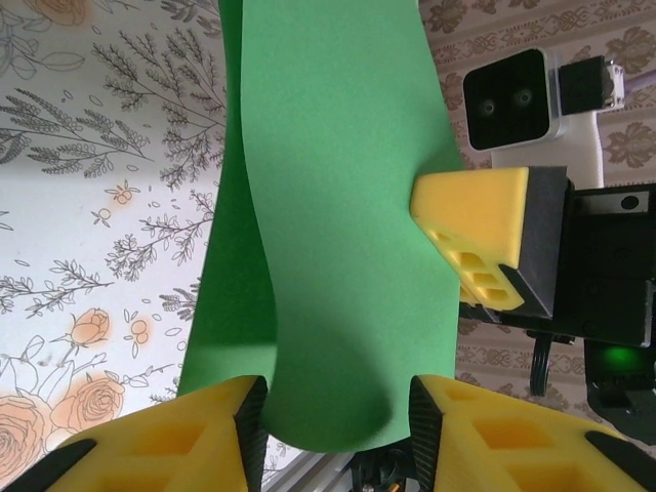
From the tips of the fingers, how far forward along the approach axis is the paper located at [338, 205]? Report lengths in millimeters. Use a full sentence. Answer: Moving straight along its axis, the tool tip reaches the level of the paper located at [338, 205] after 33 mm.
